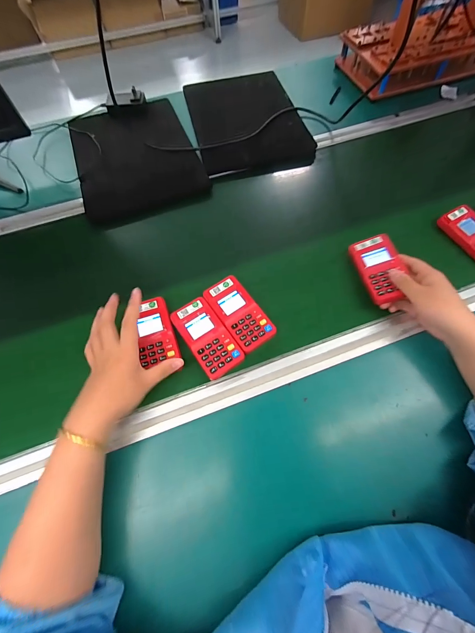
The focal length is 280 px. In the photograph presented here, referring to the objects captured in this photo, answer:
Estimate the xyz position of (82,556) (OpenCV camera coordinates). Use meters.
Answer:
(-0.159, 0.246, 0.290)

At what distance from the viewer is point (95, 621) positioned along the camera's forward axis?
27.5 cm

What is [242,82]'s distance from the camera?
705 mm

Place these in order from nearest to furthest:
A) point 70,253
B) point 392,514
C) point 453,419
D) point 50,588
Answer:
1. point 50,588
2. point 392,514
3. point 453,419
4. point 70,253

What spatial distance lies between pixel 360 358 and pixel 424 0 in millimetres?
864

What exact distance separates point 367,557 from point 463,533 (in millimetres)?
151

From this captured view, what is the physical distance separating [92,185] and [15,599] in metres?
0.605

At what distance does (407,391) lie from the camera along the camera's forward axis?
15.49 inches

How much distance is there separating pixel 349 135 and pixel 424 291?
442mm

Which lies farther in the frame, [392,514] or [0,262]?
[0,262]

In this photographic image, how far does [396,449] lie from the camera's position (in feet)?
1.204

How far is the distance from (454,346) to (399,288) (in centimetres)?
10.5

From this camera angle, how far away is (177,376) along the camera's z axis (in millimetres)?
419

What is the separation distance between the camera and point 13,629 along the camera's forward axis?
234mm

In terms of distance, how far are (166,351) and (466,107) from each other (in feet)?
3.068

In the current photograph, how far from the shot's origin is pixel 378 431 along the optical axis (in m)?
0.382

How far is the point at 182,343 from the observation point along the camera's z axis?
431mm

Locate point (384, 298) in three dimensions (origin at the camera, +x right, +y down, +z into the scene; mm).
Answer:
(222, -28, 420)

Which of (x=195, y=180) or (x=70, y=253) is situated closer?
(x=195, y=180)

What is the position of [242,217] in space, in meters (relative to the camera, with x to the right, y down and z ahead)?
(0.014, -0.276, 0.774)

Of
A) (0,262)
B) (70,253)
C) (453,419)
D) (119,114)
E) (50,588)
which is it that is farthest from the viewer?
(70,253)

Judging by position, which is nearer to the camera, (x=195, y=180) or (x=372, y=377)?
(x=372, y=377)

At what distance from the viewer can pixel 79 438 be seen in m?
0.307
